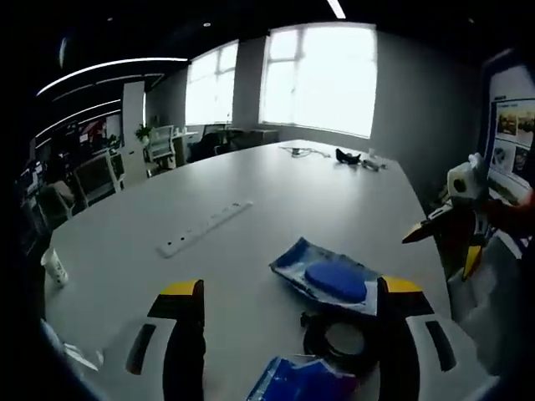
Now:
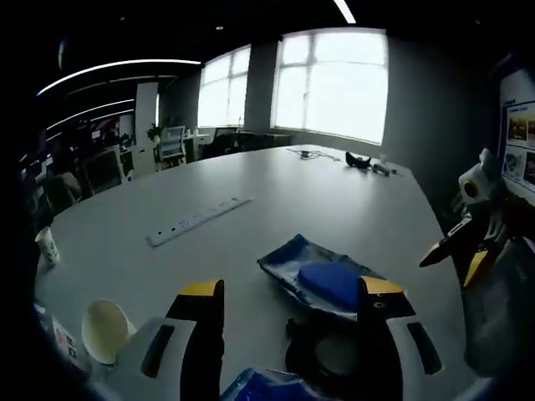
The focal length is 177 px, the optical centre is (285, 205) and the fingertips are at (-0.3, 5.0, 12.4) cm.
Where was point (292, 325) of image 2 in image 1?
[305, 317]
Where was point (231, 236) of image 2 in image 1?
[239, 241]
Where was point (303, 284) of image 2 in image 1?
[310, 282]
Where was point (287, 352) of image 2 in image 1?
[305, 340]
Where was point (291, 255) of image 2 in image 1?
[296, 257]
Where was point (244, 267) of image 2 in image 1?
[255, 270]
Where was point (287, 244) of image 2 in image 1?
[292, 247]
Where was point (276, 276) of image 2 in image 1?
[287, 277]
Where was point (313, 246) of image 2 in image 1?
[314, 248]
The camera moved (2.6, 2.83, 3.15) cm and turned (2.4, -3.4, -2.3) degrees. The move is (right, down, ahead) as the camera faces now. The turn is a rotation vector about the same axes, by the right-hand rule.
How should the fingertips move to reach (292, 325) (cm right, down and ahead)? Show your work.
Same point in image 1: (305, 317)
Lens distortion: too large to triangulate
Estimated depth ≈ 16.7 cm
Right of the camera ≈ 0.8 cm
Down from the camera ≈ 13.5 cm
From the fingertips = (right, down, depth) − fingertips = (0.8, 13.5, 16.7) − (-0.3, 5.0, 12.4) = (1.1, 8.5, 4.3) cm
Would the fingertips close on that exact spot? no
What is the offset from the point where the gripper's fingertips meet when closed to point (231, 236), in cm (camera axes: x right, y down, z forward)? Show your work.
Same point in image 1: (239, 241)
Lens distortion: small
With the camera's turn undone = (239, 241) rotated by (-2.4, 3.4, 2.3) degrees = (248, 247)
Shift in x = 248 − 231 = 17 px
Pixels from centre = 248 − 285 = -37 px
Depth = (focal length × move right − pixels from centre × move ahead) ÷ shift = (177 × 2.6 − (-37) × 3.15) ÷ 17 = (460.2 − (-116.55)) ÷ 17 = 576.75 ÷ 17 = 33.9 cm
Right of the camera ≈ -10.6 cm
Down from the camera ≈ 6.0 cm
From the fingertips = (right, down, depth) − fingertips = (-10.6, 6.0, 33.9) − (-0.3, 5.0, 12.4) = (-10.3, 1.0, 21.5) cm
Would the fingertips close on that exact spot? no
